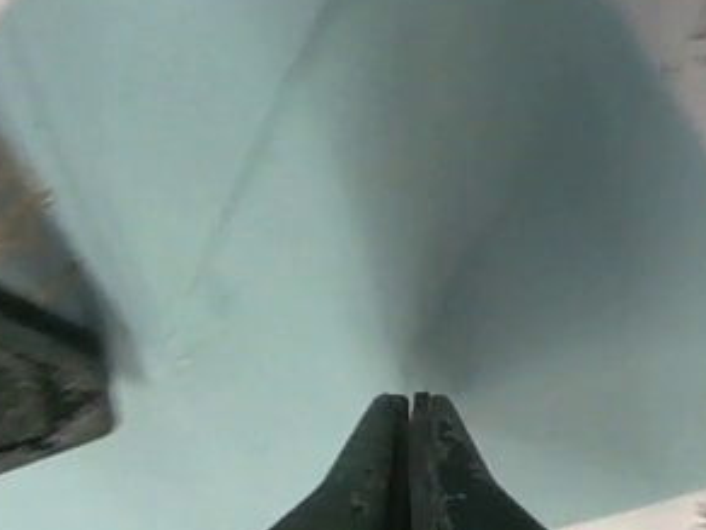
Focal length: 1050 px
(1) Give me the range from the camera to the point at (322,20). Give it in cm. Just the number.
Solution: 13.5
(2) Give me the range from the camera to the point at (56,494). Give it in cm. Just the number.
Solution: 22.3
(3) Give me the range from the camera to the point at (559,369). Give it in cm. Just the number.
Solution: 14.4
